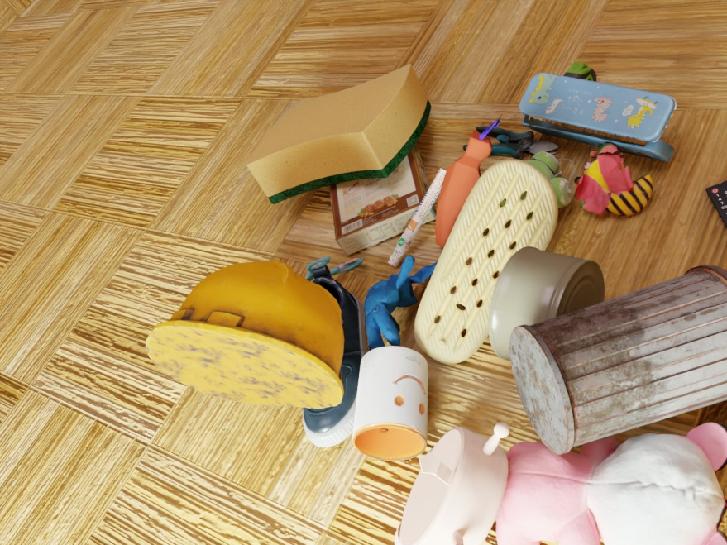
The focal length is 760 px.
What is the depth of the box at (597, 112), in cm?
97.2
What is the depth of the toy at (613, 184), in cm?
93.1
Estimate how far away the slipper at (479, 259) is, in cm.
92.4
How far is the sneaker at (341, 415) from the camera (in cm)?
94.5
